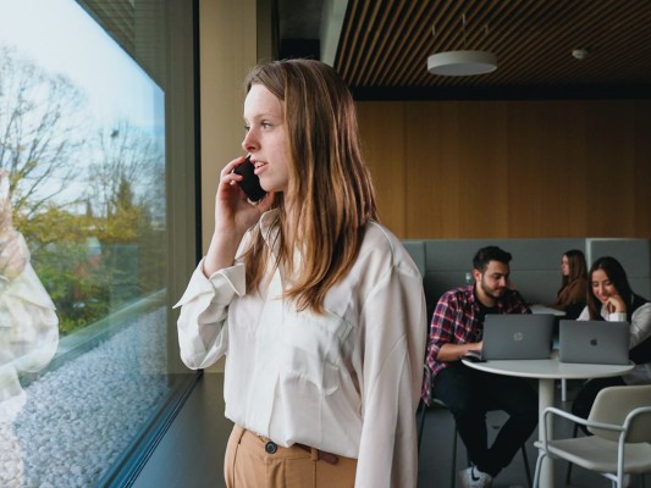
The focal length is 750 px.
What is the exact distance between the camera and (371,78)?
10420 mm

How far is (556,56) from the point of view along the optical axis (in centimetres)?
919

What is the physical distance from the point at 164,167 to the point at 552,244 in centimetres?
477

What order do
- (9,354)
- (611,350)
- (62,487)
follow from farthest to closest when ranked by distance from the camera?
(611,350) → (62,487) → (9,354)

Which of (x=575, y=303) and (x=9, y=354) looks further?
(x=575, y=303)

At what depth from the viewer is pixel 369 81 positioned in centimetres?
1059

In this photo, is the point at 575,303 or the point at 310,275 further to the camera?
the point at 575,303

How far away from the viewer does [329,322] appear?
1296 mm

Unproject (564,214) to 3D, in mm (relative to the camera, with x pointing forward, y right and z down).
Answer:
(11163, 3573, -447)

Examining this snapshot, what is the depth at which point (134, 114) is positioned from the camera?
417 cm

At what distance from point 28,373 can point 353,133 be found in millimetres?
1460

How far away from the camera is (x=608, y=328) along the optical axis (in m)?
4.00

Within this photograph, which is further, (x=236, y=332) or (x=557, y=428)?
(x=557, y=428)

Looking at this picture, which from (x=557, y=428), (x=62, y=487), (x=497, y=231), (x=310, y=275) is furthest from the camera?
(x=497, y=231)

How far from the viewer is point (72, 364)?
111 inches

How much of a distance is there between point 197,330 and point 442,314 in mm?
3184

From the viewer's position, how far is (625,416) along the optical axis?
129 inches

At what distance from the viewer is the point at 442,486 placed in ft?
14.3

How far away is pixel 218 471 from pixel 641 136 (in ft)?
30.8

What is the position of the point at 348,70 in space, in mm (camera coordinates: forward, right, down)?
(9757, 303, -2269)

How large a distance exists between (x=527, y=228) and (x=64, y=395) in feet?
30.8

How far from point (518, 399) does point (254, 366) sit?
321cm

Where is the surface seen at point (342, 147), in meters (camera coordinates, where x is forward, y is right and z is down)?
(1.36, 0.03, -0.18)
